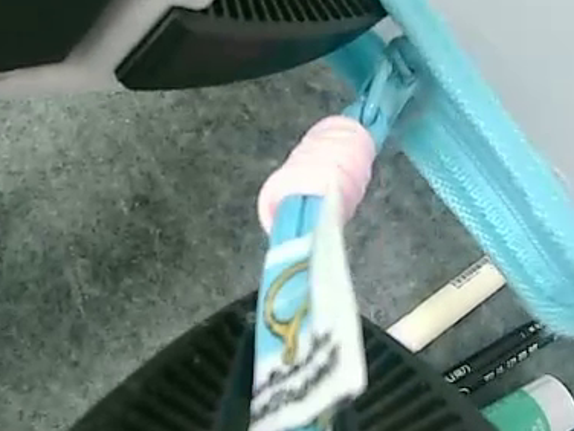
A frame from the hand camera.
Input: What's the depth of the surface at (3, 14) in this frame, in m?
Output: Its depth is about 0.100 metres.
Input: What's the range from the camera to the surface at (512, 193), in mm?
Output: The surface at (512, 193) sits about 170 millimetres away.
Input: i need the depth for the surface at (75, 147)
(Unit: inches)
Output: The camera is 9.4 inches from the surface at (75, 147).
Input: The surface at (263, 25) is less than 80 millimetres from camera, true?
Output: no
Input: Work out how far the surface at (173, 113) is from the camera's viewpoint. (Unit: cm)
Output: It's roughly 24.5 centimetres from the lens.
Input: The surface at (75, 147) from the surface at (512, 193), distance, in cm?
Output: Best guess: 14.7 centimetres.
